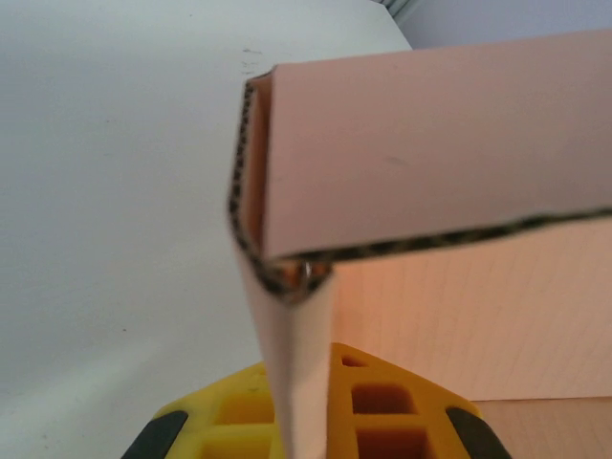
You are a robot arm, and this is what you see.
Operator: Camera distance of the point at x=21, y=63?
A) 397 millimeters
B) 208 millimeters
Robot: B) 208 millimeters
Operator: For my depth test, please say which of the point at x=226, y=373 and the point at x=169, y=36 is the farther object.
A) the point at x=169, y=36
B) the point at x=226, y=373
Robot: A) the point at x=169, y=36
Operator: Of the point at x=210, y=185 and the point at x=180, y=16, which lies nearer to the camera?
A) the point at x=210, y=185
B) the point at x=180, y=16
Robot: A) the point at x=210, y=185
